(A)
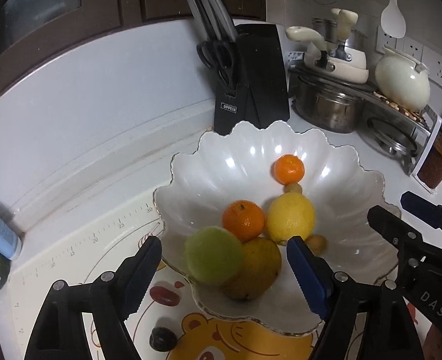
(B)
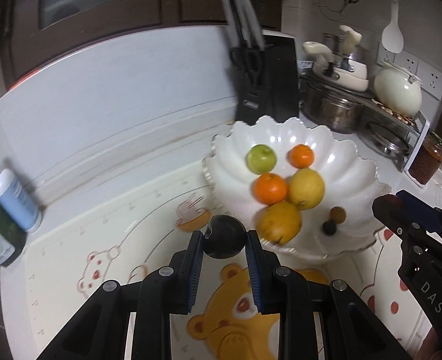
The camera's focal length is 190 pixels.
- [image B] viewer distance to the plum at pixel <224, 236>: 0.11 m.
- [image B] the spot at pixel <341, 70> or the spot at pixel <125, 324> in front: The spot at pixel <125, 324>.
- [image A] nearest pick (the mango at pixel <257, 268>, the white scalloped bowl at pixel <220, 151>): The mango.
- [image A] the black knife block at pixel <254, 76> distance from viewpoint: 0.28 m.
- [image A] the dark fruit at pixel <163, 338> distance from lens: 0.13 m.
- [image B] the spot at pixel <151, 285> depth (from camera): 0.07 m.
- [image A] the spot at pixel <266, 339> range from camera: 0.14 m.
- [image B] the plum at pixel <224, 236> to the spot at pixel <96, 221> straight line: 0.25 m.
